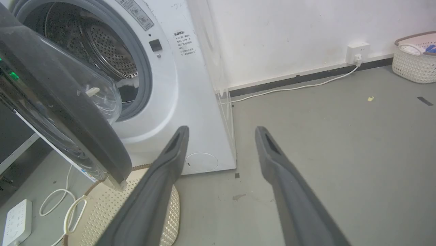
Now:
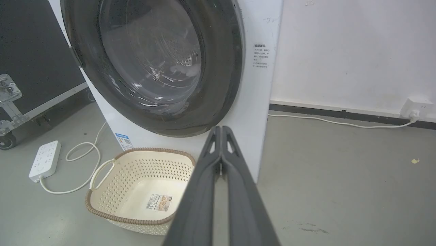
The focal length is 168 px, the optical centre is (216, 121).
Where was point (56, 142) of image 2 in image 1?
[25, 201]
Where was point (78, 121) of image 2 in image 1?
[44, 172]
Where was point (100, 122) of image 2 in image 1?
[66, 166]
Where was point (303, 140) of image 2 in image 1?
[270, 114]
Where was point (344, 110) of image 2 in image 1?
[298, 75]
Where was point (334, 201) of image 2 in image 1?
[310, 158]
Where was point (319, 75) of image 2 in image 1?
[265, 50]
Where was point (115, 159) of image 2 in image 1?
[85, 195]
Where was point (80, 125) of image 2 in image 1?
[47, 176]
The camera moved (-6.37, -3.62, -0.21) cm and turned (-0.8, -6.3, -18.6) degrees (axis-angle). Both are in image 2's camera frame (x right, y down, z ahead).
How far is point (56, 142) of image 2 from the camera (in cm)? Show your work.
Same point in image 1: (25, 201)
Lens distortion: too large to triangulate
Depth by eye ≈ 86.8 cm
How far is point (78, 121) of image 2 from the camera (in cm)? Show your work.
Same point in image 1: (44, 172)
Lens distortion: too large to triangulate
Depth by eye ≈ 107.4 cm
